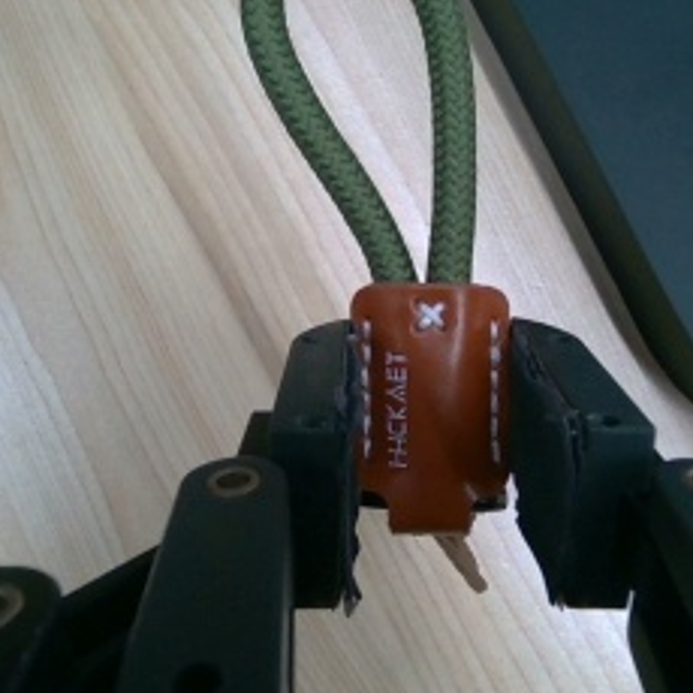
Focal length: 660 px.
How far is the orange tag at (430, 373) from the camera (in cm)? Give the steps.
Physical size ≈ 3.6 cm
Opposite edges: (430, 284), (430, 531)
Apparent size = 531 - 284 = 247 px
Distance from the camera = focal length × physical size / apparent size = 660 × 3.6 / 247 = 9.6 cm
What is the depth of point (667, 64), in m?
0.240
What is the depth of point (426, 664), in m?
0.215
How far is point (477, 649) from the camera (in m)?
0.216
